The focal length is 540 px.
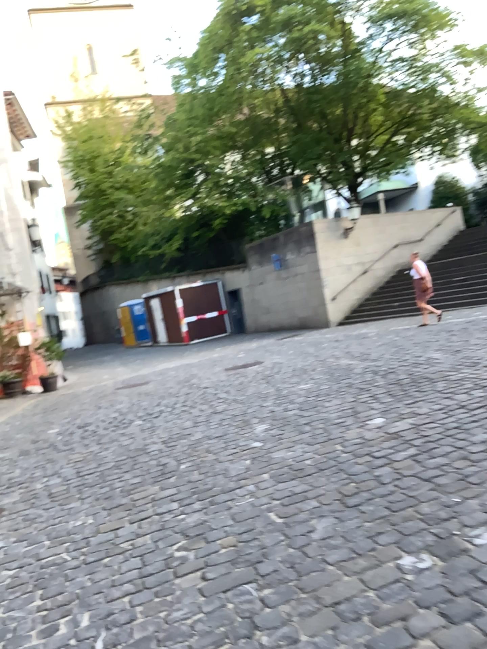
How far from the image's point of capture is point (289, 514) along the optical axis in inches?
117

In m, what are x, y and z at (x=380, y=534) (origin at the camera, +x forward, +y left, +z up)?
(2.55, -0.65, -1.02)

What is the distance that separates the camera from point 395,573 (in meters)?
2.22

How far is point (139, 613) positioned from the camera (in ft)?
7.65

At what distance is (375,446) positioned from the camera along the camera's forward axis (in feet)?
12.4

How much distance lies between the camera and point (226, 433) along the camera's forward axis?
16.2 ft

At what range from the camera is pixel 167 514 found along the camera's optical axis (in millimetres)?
3316

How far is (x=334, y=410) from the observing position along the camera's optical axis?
4.98 m

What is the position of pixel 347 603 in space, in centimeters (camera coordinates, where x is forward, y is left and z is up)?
(210, -41, -111)

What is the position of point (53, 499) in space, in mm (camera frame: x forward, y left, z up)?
(4105, 1428, -1376)

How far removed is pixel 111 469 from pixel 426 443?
2527mm

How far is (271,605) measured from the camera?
219 cm

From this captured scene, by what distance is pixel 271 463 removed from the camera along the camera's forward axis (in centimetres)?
388

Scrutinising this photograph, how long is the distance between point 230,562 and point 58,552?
1.14 metres

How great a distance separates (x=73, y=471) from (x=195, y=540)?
86.4 inches
